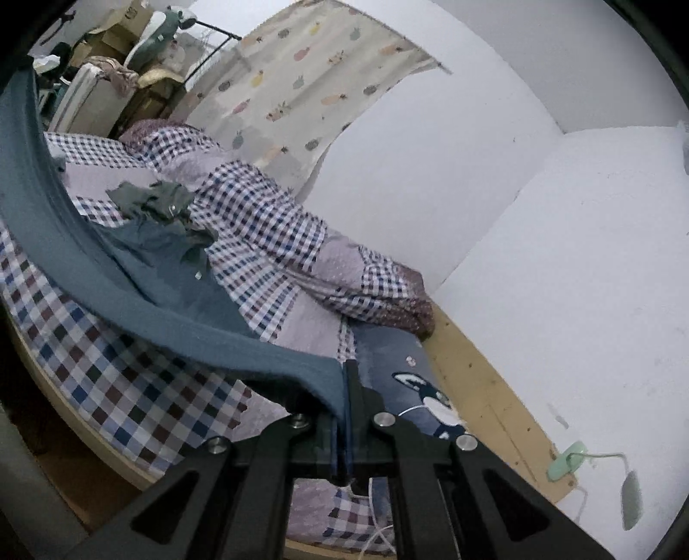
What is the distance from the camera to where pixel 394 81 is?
4.064 ft

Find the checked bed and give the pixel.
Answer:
(107, 388)

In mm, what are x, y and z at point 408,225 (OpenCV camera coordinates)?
(431, -461, 1573)

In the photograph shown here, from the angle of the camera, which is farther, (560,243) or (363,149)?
(363,149)

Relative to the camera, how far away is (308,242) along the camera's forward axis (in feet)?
3.790

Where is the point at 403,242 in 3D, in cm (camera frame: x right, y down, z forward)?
(39.9, -35.8, 160.6)

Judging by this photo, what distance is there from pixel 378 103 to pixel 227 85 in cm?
99.3

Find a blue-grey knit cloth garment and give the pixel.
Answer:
[141,276]

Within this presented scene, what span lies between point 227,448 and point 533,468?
32.95 inches

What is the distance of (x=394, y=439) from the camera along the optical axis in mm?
71

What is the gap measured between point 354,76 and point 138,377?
71.61 inches

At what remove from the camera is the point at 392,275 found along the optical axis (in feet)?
4.257

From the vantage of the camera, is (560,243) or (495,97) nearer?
(560,243)

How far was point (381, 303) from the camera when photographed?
1237 millimetres

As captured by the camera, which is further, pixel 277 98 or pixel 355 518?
pixel 277 98

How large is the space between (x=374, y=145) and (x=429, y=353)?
48.15 inches

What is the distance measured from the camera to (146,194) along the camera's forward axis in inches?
23.68

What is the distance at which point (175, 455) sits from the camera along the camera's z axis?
29.5 cm

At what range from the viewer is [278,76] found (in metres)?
1.198
